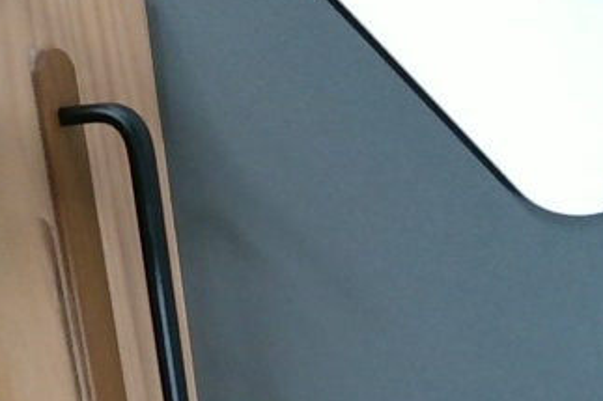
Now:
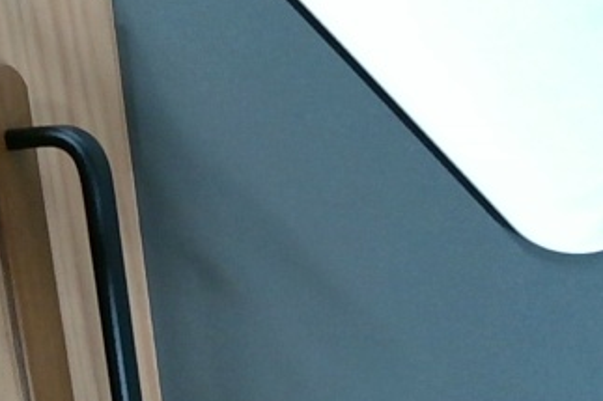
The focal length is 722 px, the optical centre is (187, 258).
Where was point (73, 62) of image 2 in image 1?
[111, 42]
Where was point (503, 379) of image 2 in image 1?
[509, 333]
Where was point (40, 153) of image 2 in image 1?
[86, 129]
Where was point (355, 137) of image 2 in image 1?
[372, 108]
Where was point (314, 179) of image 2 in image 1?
[333, 149]
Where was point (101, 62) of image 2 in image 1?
[134, 41]
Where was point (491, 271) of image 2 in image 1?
[499, 232]
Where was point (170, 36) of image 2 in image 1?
[198, 15]
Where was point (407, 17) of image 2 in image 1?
out of view
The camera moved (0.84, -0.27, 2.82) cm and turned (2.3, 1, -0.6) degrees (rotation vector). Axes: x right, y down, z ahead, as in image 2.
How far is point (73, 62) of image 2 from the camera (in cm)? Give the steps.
In image 1: (111, 42)
Lens distortion: small
Corrected for the turn = (111, 42) rotated by (-2.3, -1, 0.6) degrees = (101, 72)
Disparity in x = 101 - 73 = 28 px
Pixels from centre = 101 - 187 = -86 px
Depth = (focal length · move right - pixels from centre · move ahead) / disparity = (722 · 0.84 - (-86) · 2.82) / 28 = (606.48 - (-242.52)) / 28 = 849 / 28 = 30.3 cm
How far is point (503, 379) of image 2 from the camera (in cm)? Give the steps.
In image 1: (509, 333)
Lens distortion: small
Corrected for the turn = (509, 333) rotated by (-2.3, -1, 0.6) degrees = (495, 365)
Disparity in y = 365 - 379 = -14 px
Pixels from centre = 365 - 258 = 107 px
Depth = (focal length · move down - pixels from centre · move ahead) / disparity = (722 · (-0.27) - 107 · 2.82) / (-14) = (-194.94 - 301.74) / (-14) = -496.68 / (-14) = 35.5 cm
